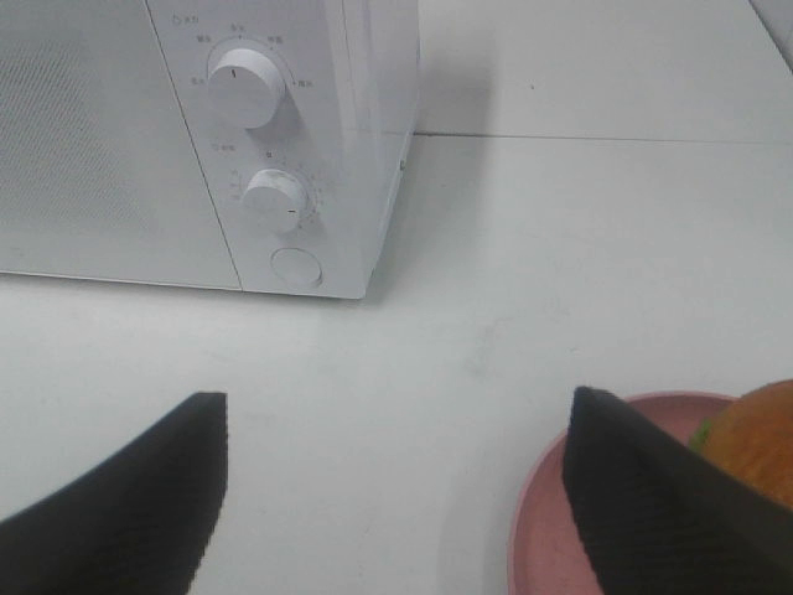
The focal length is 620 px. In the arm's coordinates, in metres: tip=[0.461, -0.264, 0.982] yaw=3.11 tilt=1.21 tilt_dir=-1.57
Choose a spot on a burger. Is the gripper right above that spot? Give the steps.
Burger: pixel (758, 436)
Spot straight below the gripper: below the picture
Error right in the picture: about 0.150 m
Error up in the picture: about 0.086 m
Picture right, in the arm's axes = (cos(yaw), sin(yaw)) = (cos(3.11), sin(3.11)) = (-1.000, 0.032)
Picture up, in the arm's axes = (-sin(yaw), cos(yaw)) = (-0.032, -1.000)
Move = error right * picture right + error up * picture up = 0.150 * (-1.000, 0.032) + 0.086 * (-0.032, -1.000) = (-0.153, -0.081) m
New position = tip + move = (0.461, -0.264) + (-0.153, -0.081) = (0.308, -0.345) m
Distance to move = sqrt((-0.153)^2 + (-0.081)^2) = 0.173 m
Lined up (within 0.02 m)? 0.173 >= 0.02, so no
